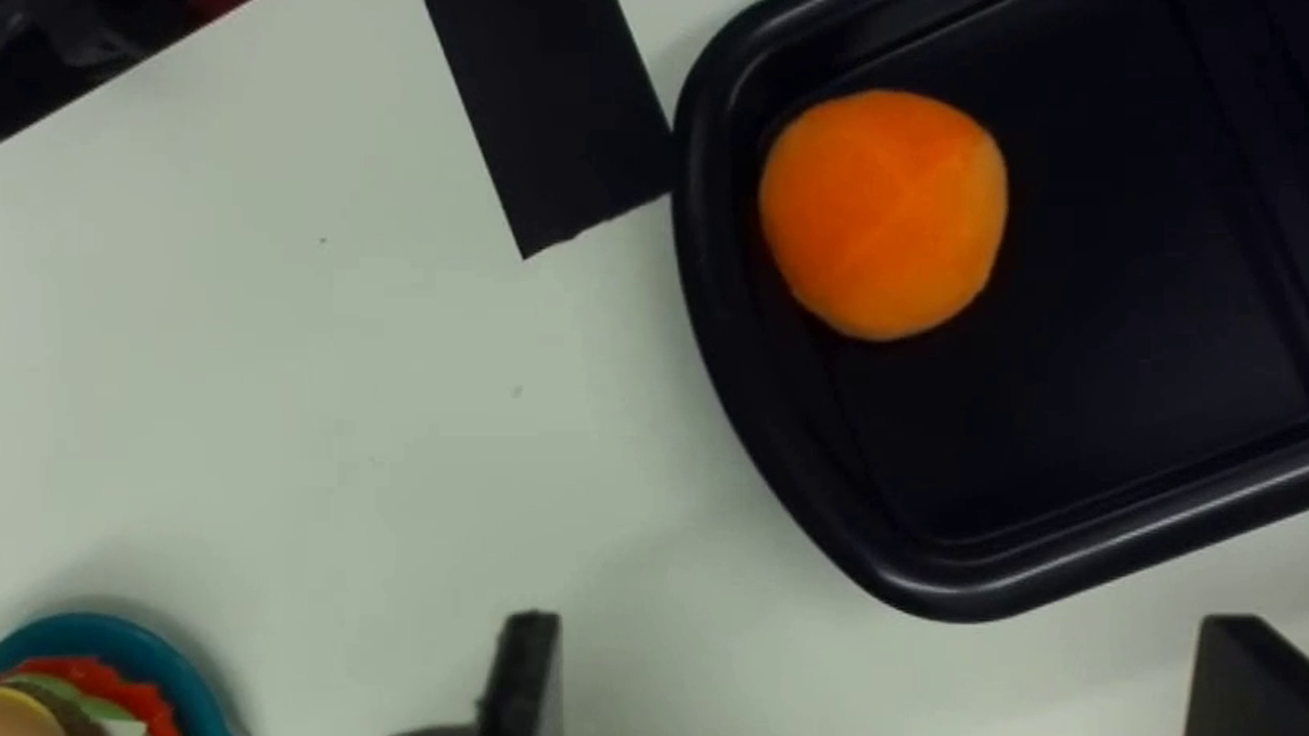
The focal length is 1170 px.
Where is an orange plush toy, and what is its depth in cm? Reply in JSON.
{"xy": [881, 214], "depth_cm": 25.3}
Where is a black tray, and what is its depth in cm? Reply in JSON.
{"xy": [1151, 243], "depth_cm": 28.1}
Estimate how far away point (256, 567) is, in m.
0.34
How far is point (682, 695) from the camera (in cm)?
30.9
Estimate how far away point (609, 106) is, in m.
0.31
